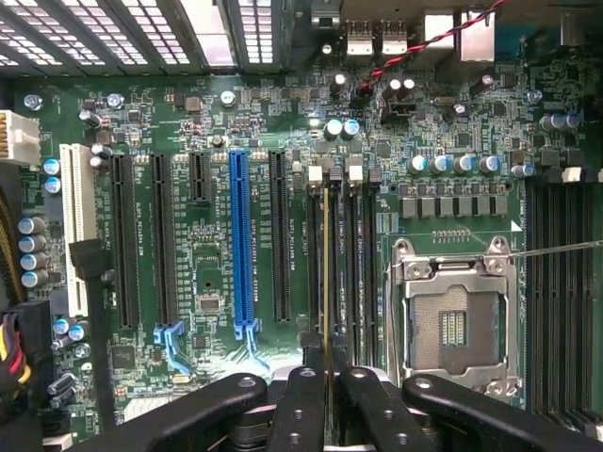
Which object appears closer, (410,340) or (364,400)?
(364,400)

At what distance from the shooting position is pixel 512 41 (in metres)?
0.198

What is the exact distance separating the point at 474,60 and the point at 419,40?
0.028m

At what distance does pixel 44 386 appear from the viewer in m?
0.187

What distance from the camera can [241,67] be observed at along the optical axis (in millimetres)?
189

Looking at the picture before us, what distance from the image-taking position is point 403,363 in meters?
0.205

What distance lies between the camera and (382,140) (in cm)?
20.3

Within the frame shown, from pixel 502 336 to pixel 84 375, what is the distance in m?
0.232

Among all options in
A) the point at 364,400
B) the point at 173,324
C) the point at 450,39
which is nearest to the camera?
the point at 364,400

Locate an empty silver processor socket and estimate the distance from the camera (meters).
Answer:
(454,321), 0.207 meters

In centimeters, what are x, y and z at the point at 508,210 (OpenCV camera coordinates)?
(11.7, -1.1, 20.8)

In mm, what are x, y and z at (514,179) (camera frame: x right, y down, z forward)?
(121, -29, 208)

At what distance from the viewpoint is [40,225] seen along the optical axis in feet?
0.627

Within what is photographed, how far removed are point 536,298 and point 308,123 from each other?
0.161 m

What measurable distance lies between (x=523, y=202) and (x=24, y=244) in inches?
10.57

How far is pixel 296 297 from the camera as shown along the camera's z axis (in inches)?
7.98

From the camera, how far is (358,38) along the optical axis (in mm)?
183

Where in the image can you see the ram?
[326,273]

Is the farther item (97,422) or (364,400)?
(97,422)
